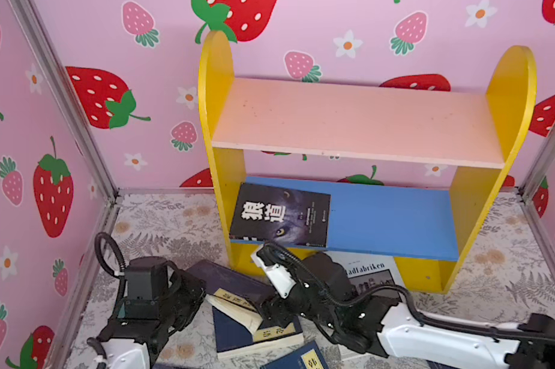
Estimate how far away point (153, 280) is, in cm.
67.1
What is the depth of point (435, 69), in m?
1.01
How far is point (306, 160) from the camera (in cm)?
120.6
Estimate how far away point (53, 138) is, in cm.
100.4
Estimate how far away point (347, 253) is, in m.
0.93
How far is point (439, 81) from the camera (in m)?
1.03
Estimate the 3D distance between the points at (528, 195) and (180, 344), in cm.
103.8
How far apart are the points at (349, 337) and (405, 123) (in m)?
0.39
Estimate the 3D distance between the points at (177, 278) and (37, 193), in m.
0.41
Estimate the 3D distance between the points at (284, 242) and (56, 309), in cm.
56.1
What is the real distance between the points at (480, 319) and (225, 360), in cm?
57.1
